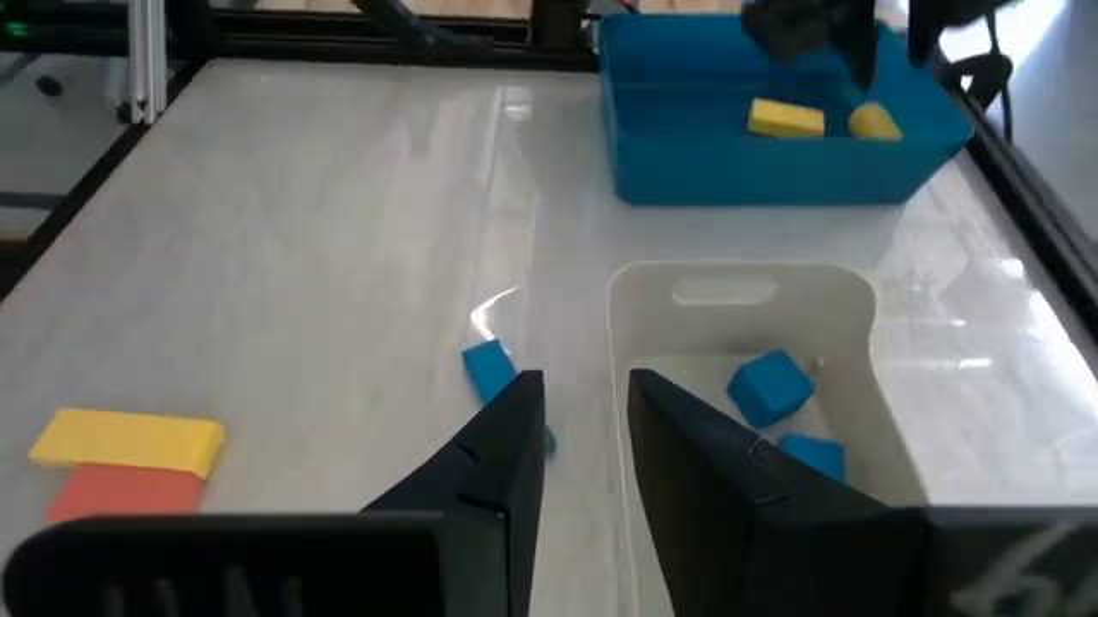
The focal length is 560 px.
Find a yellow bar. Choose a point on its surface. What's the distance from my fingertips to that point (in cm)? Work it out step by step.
Where the fingertips would meet: pixel (599, 400), depth ≈ 10.9 cm
Yellow bar: pixel (90, 436), depth ≈ 29.1 cm
Ahead = object depth - fingertip depth = 29.1 - 10.9 = 18.2 cm
Right of the fingertips ≈ -24.9 cm
Down from the fingertips ≈ 5.1 cm
Total distance = √(ahead² + right² + down²) = √(18.2² + (-24.9)² + 5.1²) = 31.3 cm
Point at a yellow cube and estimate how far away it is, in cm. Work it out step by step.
Pixel: (779, 119)
Opposite edges: (749, 114), (823, 128)
Size in the image = √((823 - 749)² + (128 - 114)²) = 75 px
True size ≈ 6.2 cm
Depth = focal length × true size / size in the image = 560 × 6.2 / 75 = 46.3 cm
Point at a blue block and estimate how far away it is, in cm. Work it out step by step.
Pixel: (772, 388)
Opposite edges: (740, 407), (798, 368)
Size in the image = √((798 - 740)² + (407 - 368)²) = 70 px
True size ≈ 3.7 cm
Depth = focal length × true size / size in the image = 560 × 3.7 / 70 = 29.6 cm
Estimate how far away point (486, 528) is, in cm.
5.1
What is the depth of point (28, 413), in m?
0.316
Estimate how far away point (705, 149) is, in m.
0.376
